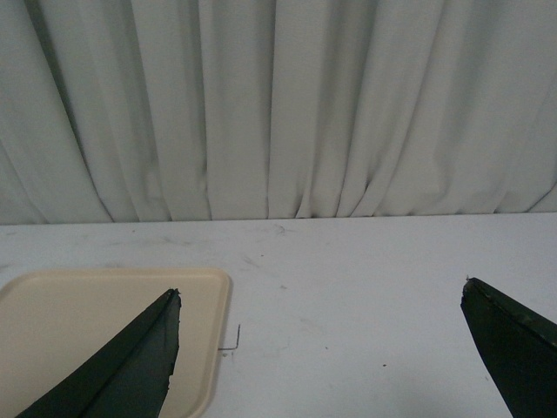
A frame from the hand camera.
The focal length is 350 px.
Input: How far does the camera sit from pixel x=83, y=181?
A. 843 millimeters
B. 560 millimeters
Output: B
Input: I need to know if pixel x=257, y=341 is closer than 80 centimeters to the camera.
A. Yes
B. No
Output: A
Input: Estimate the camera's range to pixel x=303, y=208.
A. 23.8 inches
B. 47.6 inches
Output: A
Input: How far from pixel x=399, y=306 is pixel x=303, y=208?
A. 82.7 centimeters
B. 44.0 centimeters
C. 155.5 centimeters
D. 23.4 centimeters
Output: D
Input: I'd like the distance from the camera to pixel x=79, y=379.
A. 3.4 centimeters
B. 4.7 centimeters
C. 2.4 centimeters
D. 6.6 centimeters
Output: D
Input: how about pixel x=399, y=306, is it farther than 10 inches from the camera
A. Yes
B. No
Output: A
